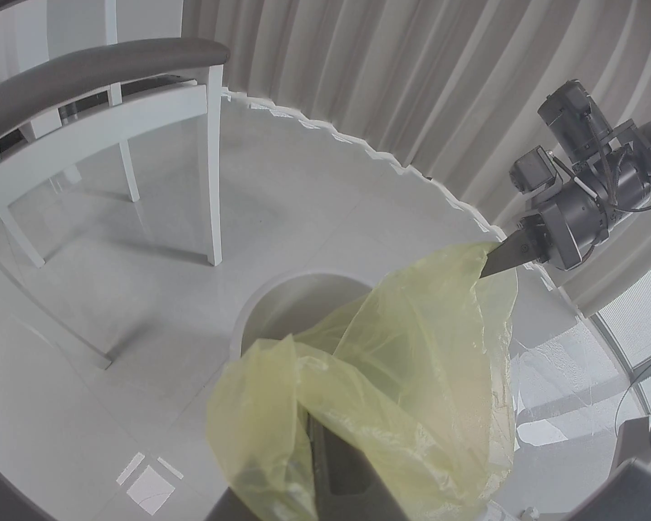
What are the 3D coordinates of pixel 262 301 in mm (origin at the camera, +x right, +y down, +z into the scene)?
(-71, 47, 260)

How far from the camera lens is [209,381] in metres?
0.38

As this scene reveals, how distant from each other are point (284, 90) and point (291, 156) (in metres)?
0.68

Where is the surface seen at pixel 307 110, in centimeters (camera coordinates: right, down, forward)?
(-9.1, -92.3, 131.4)

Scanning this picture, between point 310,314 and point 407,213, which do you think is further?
point 407,213

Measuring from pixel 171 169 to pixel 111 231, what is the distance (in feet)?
1.14

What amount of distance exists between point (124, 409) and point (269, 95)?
176.9 centimetres

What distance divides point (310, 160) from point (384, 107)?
55.9 centimetres

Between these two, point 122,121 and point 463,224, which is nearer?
point 122,121

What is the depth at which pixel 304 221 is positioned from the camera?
2.414 ft

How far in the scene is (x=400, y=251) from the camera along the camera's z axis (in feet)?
2.62

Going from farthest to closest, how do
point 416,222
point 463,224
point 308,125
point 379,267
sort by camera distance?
point 308,125, point 463,224, point 416,222, point 379,267

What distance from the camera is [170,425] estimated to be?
0.30m

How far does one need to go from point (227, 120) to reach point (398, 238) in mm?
1074

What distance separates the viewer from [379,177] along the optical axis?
1.12 metres

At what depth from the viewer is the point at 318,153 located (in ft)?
3.60

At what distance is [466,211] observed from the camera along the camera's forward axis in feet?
4.09

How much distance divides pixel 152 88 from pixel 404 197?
6.543ft

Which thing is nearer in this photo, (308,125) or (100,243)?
(100,243)

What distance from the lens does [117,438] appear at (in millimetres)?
242

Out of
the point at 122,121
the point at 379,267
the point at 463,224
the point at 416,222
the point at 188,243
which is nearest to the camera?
the point at 122,121

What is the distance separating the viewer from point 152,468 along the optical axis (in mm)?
238

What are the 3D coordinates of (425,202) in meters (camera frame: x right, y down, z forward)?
(0.496, -0.290, 1.119)
